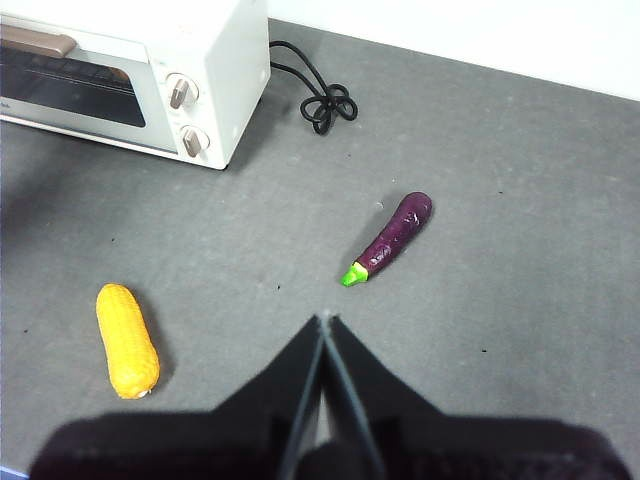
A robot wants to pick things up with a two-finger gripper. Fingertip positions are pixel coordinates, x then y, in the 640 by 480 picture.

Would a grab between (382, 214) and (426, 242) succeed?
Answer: Yes

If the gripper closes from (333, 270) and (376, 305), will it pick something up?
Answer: No

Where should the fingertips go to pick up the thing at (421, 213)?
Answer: [[372, 234], [408, 256]]

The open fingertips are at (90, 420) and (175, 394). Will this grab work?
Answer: No

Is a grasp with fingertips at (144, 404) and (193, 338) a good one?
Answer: No

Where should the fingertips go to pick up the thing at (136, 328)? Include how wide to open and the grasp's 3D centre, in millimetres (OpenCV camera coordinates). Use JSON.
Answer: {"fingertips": [[99, 353], [160, 329]], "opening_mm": 63, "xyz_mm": [-211, 110, 482]}

